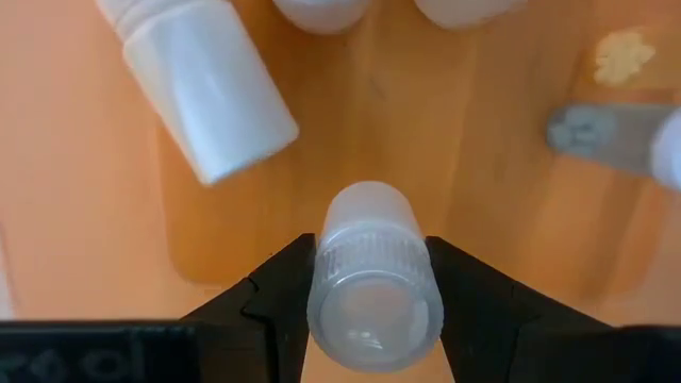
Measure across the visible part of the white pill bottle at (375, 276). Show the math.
Actual size ≈ 3.0 cm
Opposite edges: (313, 276), (433, 276)
Size in pixels = 433 - 313 = 120 px
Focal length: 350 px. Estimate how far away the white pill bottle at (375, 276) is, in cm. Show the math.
Distance from the camera = focal length × actual size / size in pixels = 350 × 3.0 / 120 = 8.8 cm
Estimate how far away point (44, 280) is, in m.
0.173
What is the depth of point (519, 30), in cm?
14.3
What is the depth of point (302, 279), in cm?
8.5
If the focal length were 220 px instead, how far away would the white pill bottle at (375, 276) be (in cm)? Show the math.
Distance from the camera = focal length × actual size / size in pixels = 220 × 3.0 / 120 = 5.5 cm
